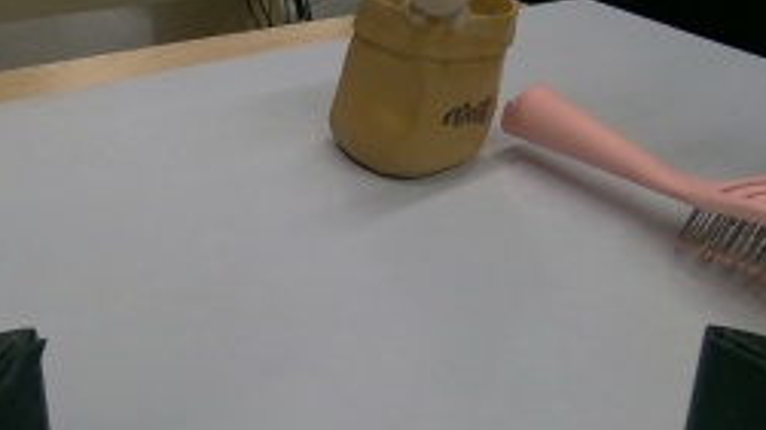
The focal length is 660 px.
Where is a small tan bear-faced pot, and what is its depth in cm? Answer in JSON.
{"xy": [416, 105], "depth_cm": 30.5}
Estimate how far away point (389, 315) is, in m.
0.251
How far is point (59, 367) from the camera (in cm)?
21.6
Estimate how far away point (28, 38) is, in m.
2.040
